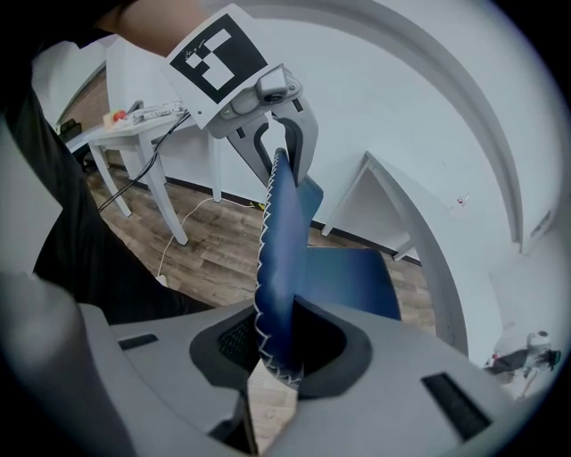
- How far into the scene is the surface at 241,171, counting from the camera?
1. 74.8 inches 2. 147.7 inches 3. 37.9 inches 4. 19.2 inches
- 3. 37.9 inches
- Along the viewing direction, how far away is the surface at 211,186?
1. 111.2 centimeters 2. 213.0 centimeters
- 1. 111.2 centimeters
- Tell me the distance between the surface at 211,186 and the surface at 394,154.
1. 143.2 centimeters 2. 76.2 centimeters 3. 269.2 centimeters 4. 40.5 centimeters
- 1. 143.2 centimeters
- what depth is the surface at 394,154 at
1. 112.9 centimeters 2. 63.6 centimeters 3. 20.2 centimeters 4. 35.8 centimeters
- 2. 63.6 centimeters
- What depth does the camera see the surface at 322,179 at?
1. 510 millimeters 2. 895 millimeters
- 2. 895 millimeters
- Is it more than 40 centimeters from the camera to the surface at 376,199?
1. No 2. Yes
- 2. Yes
